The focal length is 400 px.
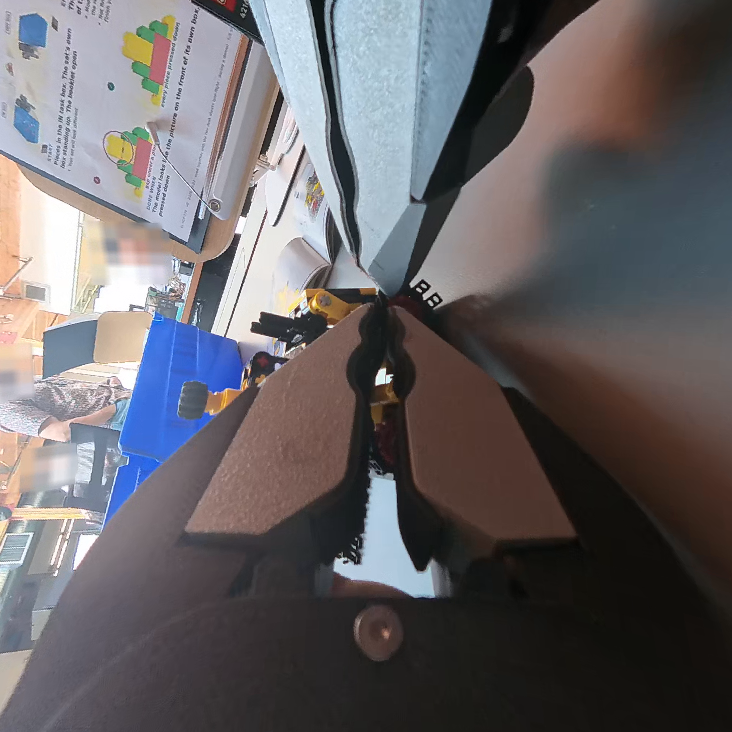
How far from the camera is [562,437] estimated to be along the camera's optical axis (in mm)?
81

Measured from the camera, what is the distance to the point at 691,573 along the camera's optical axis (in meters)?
0.077

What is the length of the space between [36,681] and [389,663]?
43 millimetres

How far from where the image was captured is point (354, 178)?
0.106m

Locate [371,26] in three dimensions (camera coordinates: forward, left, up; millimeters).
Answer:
(72, -1, 63)

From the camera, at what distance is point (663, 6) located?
0.098 m

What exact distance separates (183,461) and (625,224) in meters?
0.116

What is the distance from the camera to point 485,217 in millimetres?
147

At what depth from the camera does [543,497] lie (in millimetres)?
70

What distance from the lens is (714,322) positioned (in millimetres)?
79

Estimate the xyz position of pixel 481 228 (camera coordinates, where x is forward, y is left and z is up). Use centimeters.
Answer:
(14.9, -4.3, 5.3)

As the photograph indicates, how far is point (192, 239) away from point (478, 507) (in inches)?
16.70

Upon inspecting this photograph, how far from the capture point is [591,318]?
103mm

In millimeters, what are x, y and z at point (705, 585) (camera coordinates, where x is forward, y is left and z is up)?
(74, -63, -40)

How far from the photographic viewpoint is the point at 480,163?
4.52 inches

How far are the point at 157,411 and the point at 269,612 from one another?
320mm
